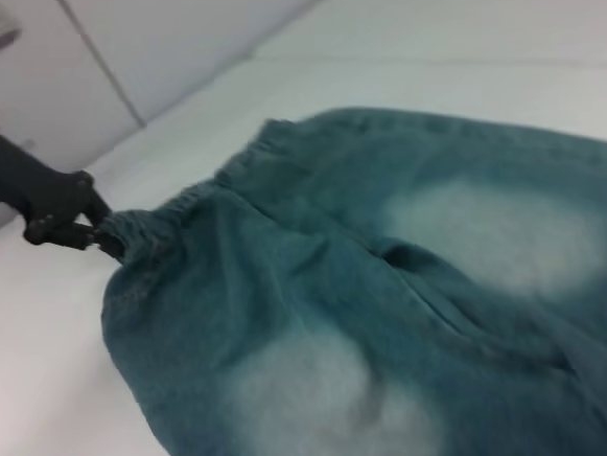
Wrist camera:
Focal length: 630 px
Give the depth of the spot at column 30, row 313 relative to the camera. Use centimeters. 63.0 centimeters.
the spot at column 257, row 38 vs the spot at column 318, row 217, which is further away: The spot at column 257, row 38.
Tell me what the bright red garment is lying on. The garment is blue-teal rather than red, and it is lying on a white surface.
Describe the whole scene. A blue-teal denim garment with faded patches lies loosely spread on a plain white surface. A dark gripper reaches in from the left and meets the garment's edge. Pale panels with a dark seam between them are visible in the upper left.
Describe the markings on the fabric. The fabric has large, pale, faded patches with soft edges.
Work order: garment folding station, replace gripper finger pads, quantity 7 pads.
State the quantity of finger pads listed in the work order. 7 pads
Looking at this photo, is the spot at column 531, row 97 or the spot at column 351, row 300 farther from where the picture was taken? The spot at column 531, row 97.
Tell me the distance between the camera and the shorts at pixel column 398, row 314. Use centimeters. 37.4 centimeters.
